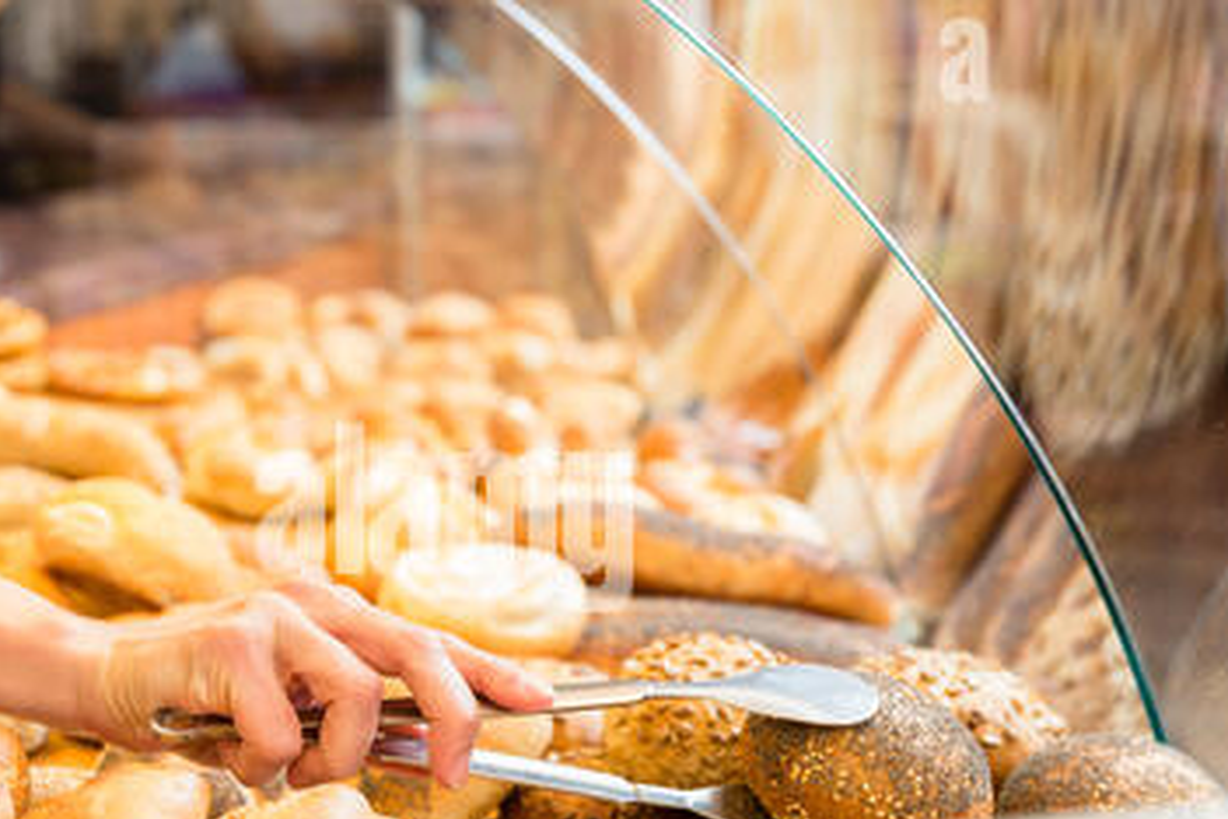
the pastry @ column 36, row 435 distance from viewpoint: 132.6 cm
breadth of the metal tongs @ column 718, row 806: 3.9 cm
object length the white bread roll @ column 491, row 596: 9.1 cm
